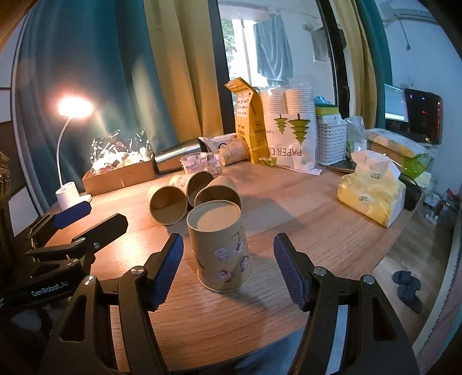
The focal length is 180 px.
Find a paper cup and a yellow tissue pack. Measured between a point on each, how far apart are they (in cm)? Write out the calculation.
Paper cup: at (217, 233), depth ≈ 14.8 cm
Yellow tissue pack: at (372, 190), depth ≈ 22.1 cm
Difference in the image plane ≈ 25.0 cm
Depth difference = 22.1 - 14.8 = 7.3 cm
Distance = √(difference in the image plane² + depth difference²) = √(25.0² + 7.3²) = 26.0 cm
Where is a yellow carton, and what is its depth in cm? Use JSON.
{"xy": [249, 110], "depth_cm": 45.5}
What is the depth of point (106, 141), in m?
0.481
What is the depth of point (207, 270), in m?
0.165
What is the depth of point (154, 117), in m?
0.495
